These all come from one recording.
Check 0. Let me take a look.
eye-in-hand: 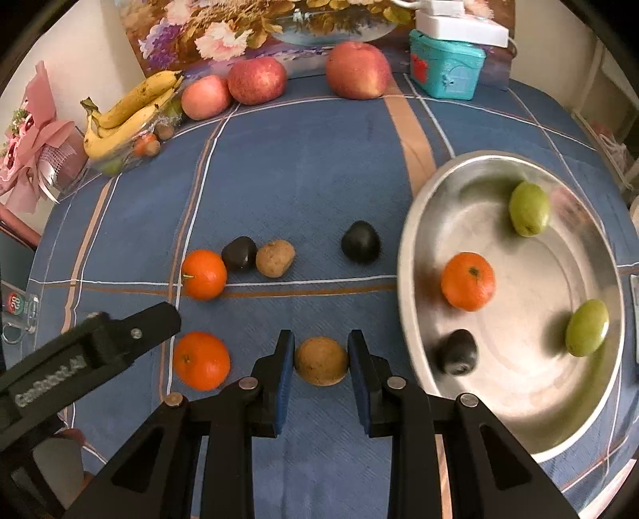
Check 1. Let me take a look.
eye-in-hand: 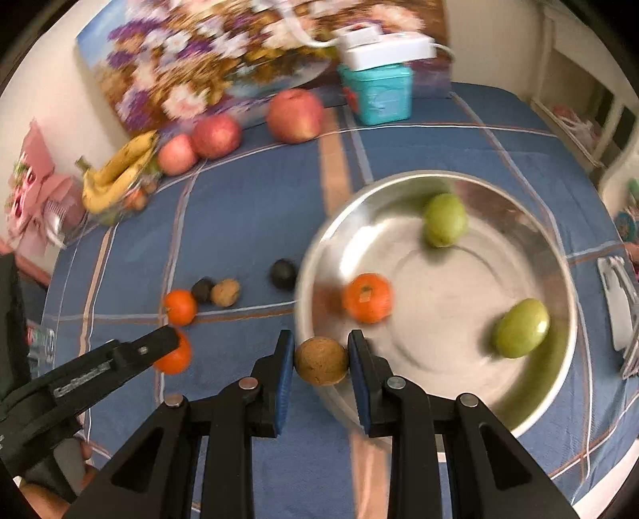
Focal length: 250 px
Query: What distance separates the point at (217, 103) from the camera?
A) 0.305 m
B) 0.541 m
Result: A
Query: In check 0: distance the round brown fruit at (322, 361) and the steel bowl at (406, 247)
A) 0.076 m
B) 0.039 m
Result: A
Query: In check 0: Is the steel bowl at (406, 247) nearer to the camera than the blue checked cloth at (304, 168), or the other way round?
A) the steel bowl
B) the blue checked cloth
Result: A
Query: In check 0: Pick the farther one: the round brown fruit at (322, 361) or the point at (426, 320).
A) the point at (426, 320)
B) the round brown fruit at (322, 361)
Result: A
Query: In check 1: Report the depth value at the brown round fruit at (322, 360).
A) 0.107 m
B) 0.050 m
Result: A
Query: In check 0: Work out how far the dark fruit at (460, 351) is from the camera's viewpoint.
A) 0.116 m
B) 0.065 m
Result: A
